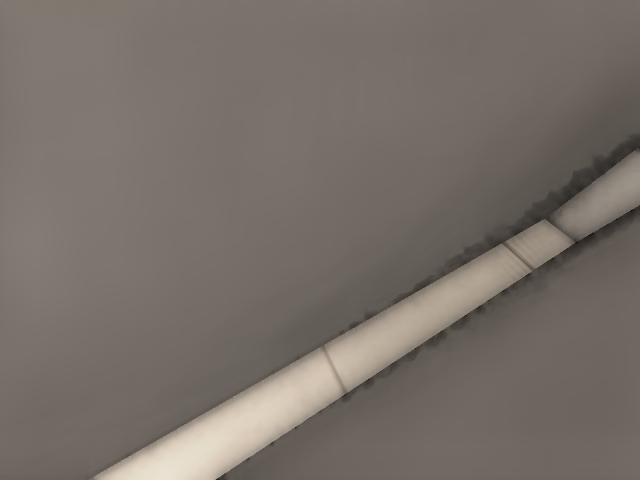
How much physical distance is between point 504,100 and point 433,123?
0.05 meters

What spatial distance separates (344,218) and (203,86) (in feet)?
0.33

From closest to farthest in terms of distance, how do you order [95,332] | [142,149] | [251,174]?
[142,149], [251,174], [95,332]

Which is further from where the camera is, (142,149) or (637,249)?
(637,249)

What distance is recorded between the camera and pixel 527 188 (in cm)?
32.1

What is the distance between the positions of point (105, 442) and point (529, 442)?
0.41 meters

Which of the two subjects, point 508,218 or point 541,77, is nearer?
point 541,77

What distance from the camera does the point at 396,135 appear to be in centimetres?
11.1

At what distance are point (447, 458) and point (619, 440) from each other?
3.7cm

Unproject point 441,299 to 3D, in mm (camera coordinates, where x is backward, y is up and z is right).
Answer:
(-596, -148, 302)

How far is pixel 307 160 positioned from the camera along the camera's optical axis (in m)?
0.10

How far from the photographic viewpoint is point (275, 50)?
62 millimetres

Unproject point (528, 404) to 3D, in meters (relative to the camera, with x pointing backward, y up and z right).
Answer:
(-0.063, -0.043, 0.055)

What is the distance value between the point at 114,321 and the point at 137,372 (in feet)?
0.28

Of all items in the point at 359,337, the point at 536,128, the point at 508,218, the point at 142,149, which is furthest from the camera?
the point at 359,337

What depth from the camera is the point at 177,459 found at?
16.41 inches

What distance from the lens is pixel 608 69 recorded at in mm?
165

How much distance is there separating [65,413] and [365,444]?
207mm

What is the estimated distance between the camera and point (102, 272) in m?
0.09

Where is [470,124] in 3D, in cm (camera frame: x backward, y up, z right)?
(-13.4, 6.5, 8.4)

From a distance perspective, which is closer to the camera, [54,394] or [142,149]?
[142,149]

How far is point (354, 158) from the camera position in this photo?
0.358ft

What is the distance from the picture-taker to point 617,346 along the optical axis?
64 mm
